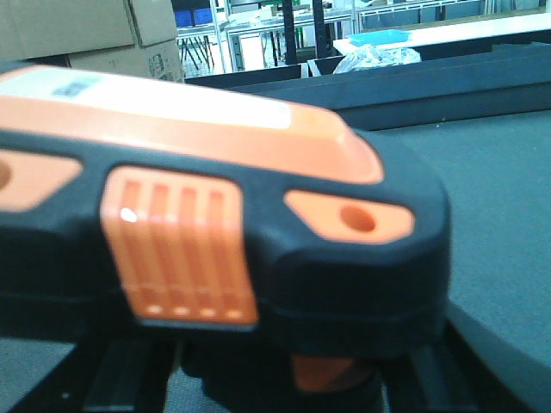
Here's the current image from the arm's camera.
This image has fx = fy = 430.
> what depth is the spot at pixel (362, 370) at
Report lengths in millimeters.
93 millimeters.
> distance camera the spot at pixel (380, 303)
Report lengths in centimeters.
6.4 centimeters.
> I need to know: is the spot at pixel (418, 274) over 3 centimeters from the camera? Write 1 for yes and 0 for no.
1
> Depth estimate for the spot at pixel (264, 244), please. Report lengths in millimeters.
62 millimeters.
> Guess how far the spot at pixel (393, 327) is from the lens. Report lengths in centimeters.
6.7 centimeters.
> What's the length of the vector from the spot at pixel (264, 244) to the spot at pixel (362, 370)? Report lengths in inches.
1.9 inches.
